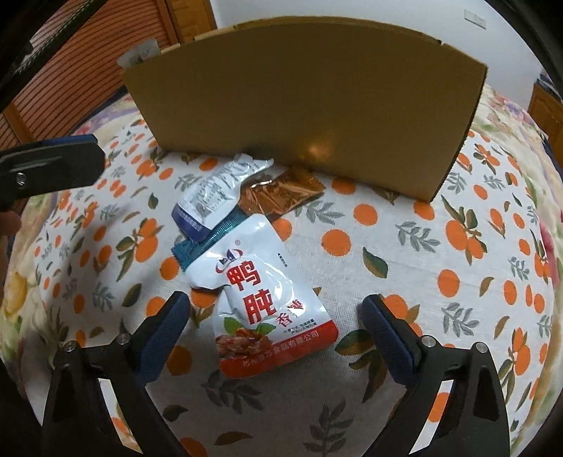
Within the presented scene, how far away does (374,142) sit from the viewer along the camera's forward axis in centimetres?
12.8

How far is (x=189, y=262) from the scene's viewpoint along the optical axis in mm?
141

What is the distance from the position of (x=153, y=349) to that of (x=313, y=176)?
15.6 cm

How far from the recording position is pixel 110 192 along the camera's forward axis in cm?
22.2

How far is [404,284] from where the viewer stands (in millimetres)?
120

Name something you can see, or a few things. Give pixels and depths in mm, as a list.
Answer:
- foil pouch (218, 193): 157 mm
- duck-gizzard pouch (267, 302): 118 mm
- wrapper (281, 193): 157 mm
- sachet (196, 246): 143 mm

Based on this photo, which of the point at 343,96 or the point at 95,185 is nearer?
the point at 343,96

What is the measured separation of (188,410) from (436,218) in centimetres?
22.7

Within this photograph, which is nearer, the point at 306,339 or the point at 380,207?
the point at 306,339

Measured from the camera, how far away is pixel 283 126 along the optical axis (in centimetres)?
14.8

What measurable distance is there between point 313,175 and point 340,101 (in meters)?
0.07

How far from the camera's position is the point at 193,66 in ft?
0.39

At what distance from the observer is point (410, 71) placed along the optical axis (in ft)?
0.24

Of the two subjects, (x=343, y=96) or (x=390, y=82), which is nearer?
(x=390, y=82)

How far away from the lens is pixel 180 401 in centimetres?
9.7

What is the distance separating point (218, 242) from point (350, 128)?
0.12 m

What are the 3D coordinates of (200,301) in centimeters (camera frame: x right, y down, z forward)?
(-5.0, 4.5, 13.4)

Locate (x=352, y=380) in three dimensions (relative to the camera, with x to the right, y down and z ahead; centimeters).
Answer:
(4.3, 8.3, 9.6)
